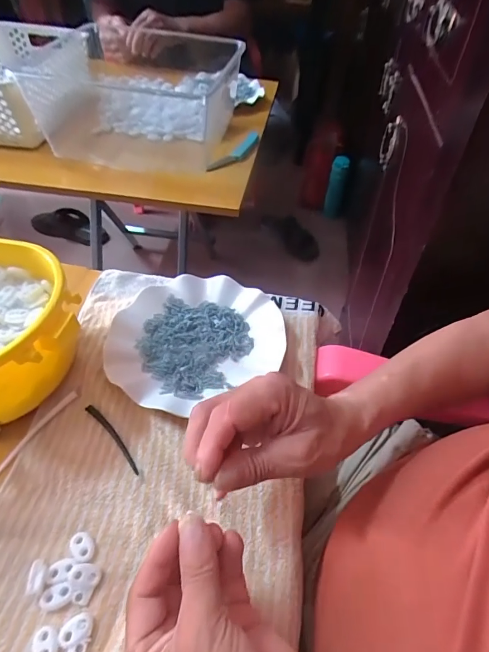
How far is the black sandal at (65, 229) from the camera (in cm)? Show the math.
Edge pixels: (31, 219), (110, 238)
Actual size ≈ 26.1 cm
Size in pixels = sqrt((110 - 31)^2 + (238 - 219)^2) = 81 px
Focal length ≈ 400 px
Distance = focal length * actual size / size in pixels = 400 * 26.1 / 81 = 128.9 cm
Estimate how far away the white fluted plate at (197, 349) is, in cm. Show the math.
Edge pixels: (103, 347), (286, 346)
Actual size ≈ 20.1 cm
Size in pixels = sqrt((286 - 103)^2 + (347 - 346)^2) = 183 px
Distance = focal length * actual size / size in pixels = 400 * 20.1 / 183 = 43.9 cm
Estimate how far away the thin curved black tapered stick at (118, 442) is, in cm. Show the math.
Edge pixels: (87, 405), (139, 473)
Actual size ≈ 7.9 cm
Size in pixels = sqrt((139 - 87)^2 + (473 - 405)^2) = 86 px
Distance = focal length * actual size / size in pixels = 400 * 7.9 / 86 = 36.7 cm
